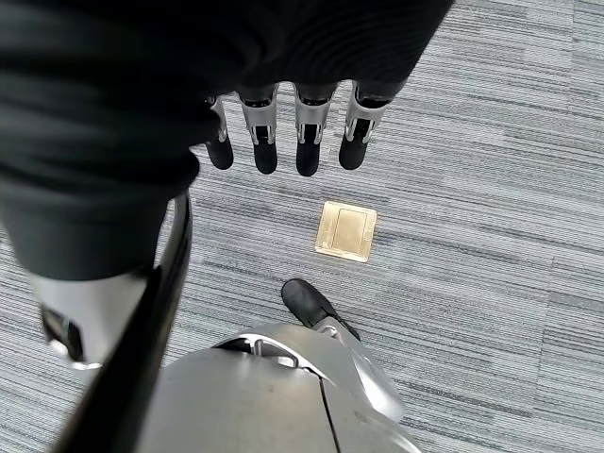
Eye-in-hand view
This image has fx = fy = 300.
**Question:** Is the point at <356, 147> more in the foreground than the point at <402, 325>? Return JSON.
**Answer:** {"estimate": true}

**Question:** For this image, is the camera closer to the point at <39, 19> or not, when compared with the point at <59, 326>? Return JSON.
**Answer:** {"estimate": true}

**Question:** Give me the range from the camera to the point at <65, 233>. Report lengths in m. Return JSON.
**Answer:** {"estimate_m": 0.06}

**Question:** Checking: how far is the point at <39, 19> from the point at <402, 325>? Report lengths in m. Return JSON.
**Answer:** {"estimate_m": 0.62}

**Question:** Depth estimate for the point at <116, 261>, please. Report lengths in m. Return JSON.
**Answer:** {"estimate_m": 0.06}

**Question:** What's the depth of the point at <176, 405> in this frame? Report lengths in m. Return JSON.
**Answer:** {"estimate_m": 0.12}

